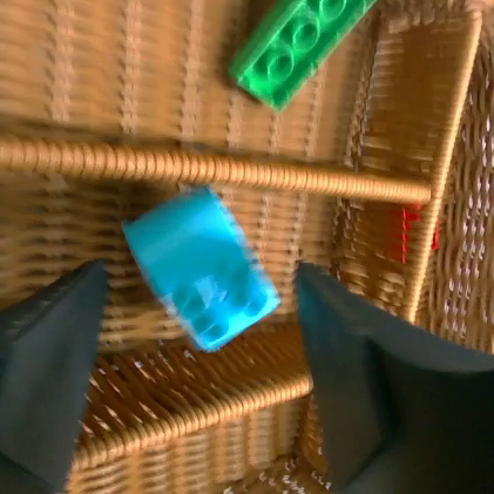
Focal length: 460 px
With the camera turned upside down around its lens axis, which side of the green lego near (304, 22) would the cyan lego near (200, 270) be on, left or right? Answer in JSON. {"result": "right"}
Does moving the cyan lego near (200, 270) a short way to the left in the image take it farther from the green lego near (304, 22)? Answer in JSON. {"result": "yes"}
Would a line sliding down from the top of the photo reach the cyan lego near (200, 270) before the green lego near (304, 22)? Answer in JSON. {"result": "no"}
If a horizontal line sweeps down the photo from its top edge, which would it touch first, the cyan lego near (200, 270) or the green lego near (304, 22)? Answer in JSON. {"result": "the green lego"}
